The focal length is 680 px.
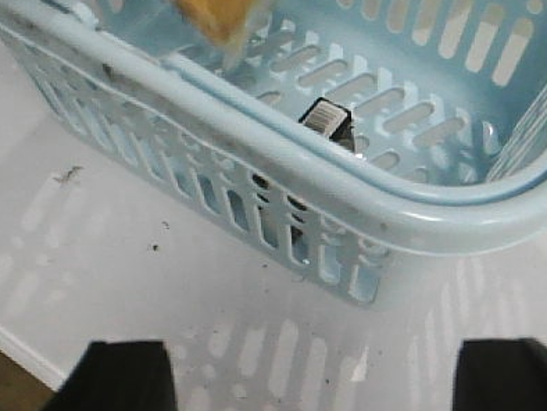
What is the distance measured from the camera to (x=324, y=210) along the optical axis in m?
0.22

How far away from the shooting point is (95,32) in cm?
24.1

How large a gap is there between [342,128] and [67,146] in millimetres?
180

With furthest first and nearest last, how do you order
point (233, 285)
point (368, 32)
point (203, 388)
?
point (368, 32) > point (233, 285) > point (203, 388)

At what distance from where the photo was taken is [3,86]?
1.502 ft

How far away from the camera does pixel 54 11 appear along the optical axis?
9.64 inches

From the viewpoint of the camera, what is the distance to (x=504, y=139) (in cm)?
42.3

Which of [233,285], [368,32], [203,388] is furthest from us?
[368,32]

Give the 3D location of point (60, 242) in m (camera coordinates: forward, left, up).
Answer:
(0.407, 0.125, -0.022)

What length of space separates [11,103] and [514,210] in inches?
13.85

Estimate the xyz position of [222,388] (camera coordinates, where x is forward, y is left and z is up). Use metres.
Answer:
(0.367, 0.027, -0.098)

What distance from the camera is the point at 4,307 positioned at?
15.31 inches

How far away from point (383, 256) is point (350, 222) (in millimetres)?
73

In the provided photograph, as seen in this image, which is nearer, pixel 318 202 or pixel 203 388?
pixel 318 202

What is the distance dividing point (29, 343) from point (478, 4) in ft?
1.03

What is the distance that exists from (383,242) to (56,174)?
269 mm

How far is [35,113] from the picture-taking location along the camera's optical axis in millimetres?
449

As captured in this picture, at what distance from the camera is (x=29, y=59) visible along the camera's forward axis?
13.76 inches

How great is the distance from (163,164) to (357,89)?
15.0cm

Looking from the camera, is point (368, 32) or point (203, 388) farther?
point (368, 32)

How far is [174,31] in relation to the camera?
0.47 metres

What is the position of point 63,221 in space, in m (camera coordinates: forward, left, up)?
(0.413, 0.125, -0.010)

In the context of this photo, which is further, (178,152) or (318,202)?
(178,152)
